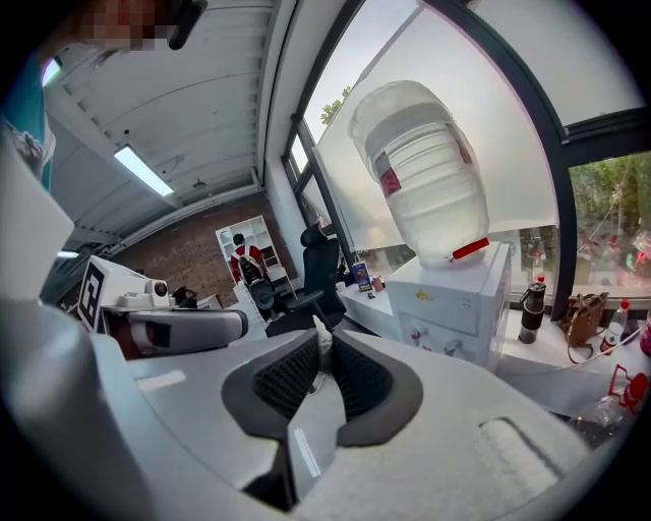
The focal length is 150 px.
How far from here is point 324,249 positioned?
1.247m

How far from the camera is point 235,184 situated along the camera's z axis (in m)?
2.736

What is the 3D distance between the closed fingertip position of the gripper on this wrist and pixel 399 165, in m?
0.349

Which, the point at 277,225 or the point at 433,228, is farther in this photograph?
the point at 277,225

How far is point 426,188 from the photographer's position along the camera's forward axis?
26.9cm

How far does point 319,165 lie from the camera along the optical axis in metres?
1.546

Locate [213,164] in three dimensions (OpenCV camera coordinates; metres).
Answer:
(-1.858, -1.502, 1.972)

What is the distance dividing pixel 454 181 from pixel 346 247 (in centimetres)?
143.5

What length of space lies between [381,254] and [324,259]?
1.999ft

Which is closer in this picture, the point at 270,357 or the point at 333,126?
the point at 270,357

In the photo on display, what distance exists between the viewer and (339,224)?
5.368 ft

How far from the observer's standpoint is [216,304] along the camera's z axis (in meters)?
2.534

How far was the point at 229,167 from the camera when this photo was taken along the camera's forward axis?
2274mm

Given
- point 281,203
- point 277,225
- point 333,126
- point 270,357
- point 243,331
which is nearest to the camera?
point 270,357

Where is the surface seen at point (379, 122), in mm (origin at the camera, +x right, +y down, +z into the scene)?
(122, -301, 273)

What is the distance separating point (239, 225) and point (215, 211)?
2.107 ft

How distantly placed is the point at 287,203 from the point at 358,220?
140.8 cm

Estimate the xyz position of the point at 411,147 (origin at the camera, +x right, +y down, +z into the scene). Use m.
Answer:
(0.176, -0.224, 0.254)

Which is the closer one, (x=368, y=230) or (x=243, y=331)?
(x=243, y=331)

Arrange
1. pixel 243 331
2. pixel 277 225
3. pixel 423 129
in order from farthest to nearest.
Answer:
pixel 277 225, pixel 423 129, pixel 243 331

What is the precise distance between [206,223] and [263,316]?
7.180 feet

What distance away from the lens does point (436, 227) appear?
0.936 feet

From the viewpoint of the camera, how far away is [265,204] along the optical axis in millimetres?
3049

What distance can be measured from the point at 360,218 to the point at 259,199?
2503 mm

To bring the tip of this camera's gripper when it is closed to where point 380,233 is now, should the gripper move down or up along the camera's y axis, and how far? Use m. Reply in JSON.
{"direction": "up", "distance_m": 0.239}

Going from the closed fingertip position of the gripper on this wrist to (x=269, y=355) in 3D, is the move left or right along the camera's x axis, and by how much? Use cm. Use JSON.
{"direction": "left", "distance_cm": 2.0}

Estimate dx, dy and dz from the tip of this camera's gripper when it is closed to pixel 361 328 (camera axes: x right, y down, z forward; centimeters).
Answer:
(35.5, 66.0, 130.0)
